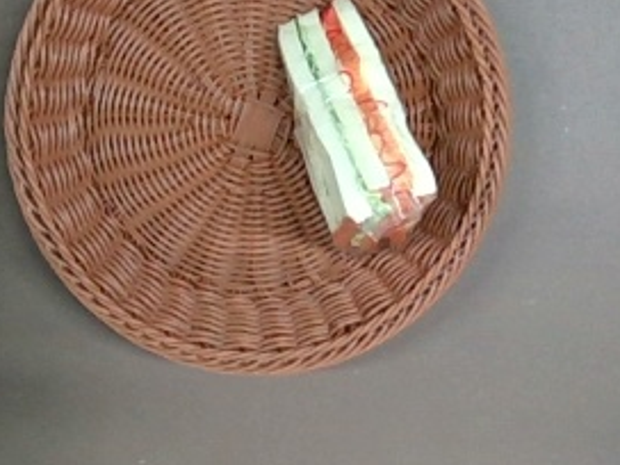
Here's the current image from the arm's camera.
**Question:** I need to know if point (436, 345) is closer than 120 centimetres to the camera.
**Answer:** Yes.

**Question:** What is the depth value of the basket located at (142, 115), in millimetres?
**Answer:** 544 millimetres.

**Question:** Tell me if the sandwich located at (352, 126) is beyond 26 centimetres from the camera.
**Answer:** Yes.

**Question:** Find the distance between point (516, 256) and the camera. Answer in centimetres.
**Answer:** 58.0 centimetres.

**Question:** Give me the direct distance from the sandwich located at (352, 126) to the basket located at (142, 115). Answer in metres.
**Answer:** 0.147 metres.

